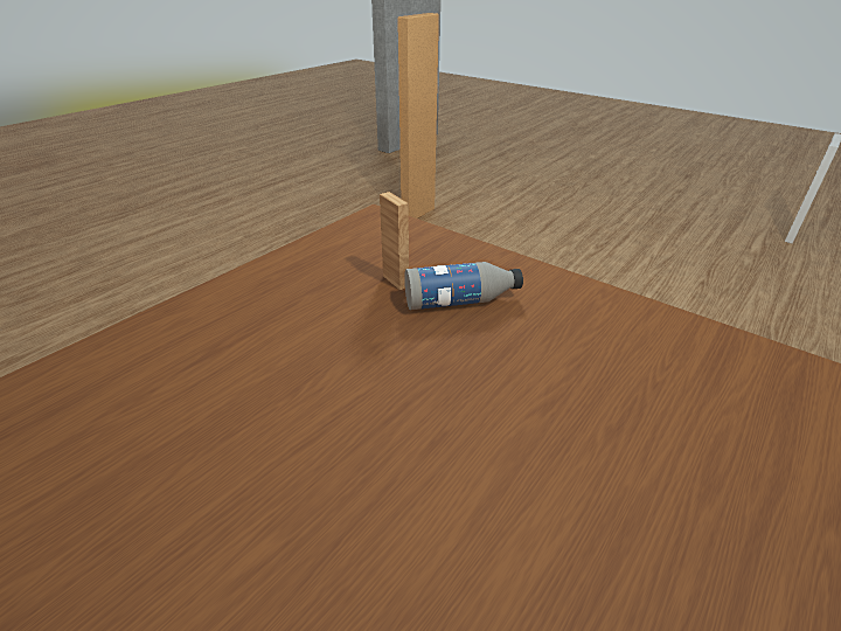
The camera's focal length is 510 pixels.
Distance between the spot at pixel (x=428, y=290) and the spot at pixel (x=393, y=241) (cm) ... 10.1 centimeters
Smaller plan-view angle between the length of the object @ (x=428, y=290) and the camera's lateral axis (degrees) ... 11°
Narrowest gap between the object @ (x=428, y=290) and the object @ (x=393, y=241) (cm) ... 1.7 centimeters
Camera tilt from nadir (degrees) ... 54°
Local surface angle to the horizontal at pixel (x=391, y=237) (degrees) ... 90°
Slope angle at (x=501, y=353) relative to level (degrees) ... 0°
